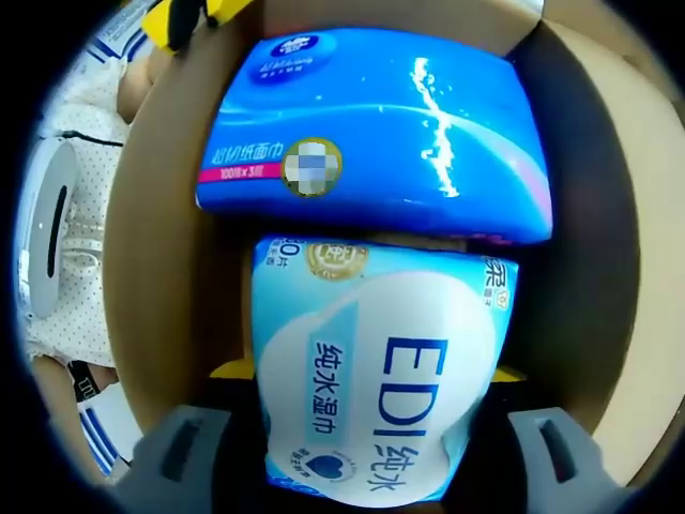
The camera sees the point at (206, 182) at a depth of 0.06 meters.
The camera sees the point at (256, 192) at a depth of 0.06 meters.
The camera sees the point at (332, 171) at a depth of 0.06 meters.
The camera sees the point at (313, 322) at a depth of 0.06 meters.
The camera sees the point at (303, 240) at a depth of 0.07 meters.
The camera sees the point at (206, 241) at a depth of 0.08 meters.
